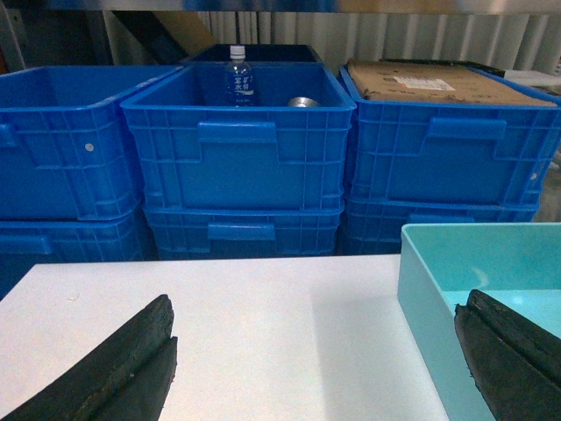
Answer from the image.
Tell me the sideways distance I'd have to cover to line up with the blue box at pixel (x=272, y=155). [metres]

left by 0.03

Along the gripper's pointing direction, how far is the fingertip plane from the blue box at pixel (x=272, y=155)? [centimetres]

39

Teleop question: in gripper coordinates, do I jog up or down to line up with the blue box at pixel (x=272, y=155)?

down

